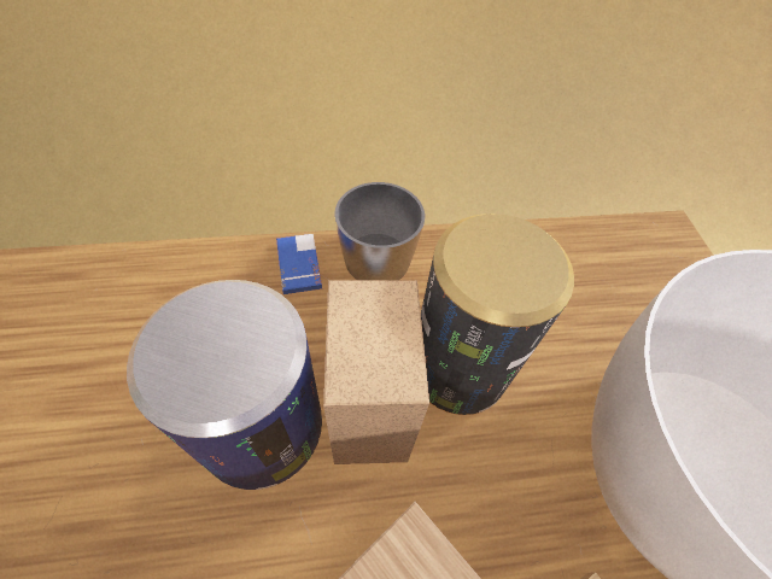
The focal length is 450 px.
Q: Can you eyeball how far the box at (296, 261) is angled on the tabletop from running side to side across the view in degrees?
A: Approx. 77 degrees.
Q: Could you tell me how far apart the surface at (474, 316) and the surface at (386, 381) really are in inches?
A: Approx. 1.9 inches.
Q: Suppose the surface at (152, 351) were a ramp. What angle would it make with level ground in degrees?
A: Approx. 0 degrees.
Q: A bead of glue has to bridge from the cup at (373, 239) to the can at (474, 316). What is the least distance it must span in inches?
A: Approx. 1.7 inches.
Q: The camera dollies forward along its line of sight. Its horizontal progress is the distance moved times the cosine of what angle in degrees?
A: Approx. 56 degrees.
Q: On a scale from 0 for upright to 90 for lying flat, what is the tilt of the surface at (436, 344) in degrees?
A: Approx. 0 degrees.
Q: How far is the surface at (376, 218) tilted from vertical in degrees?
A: Approx. 7 degrees.
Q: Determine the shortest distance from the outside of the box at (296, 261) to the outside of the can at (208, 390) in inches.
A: Approx. 2.4 inches.
